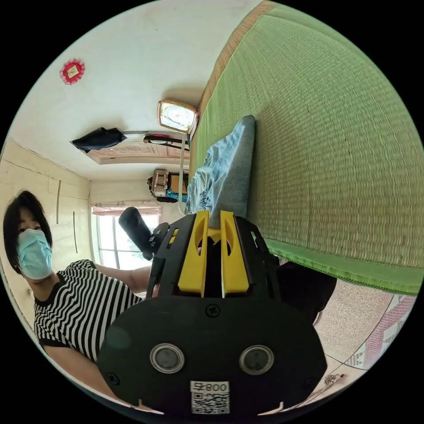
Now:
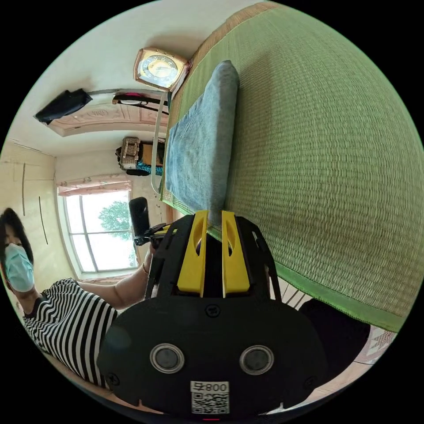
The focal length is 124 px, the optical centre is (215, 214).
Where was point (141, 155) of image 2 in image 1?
[169, 185]
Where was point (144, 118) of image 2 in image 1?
[171, 154]
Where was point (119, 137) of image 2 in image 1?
[150, 169]
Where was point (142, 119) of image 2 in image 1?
[169, 154]
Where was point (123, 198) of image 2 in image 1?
[153, 222]
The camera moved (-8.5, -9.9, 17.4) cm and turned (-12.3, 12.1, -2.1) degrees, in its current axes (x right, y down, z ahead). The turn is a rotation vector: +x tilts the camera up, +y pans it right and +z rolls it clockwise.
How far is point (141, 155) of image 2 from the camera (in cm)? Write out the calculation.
Match in image 1: (169, 185)
Lens distortion: too large to triangulate
Depth ≈ 146.5 cm
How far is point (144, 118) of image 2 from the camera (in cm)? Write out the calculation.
Match in image 1: (171, 154)
Lens distortion: too large to triangulate
Depth ≈ 98.7 cm
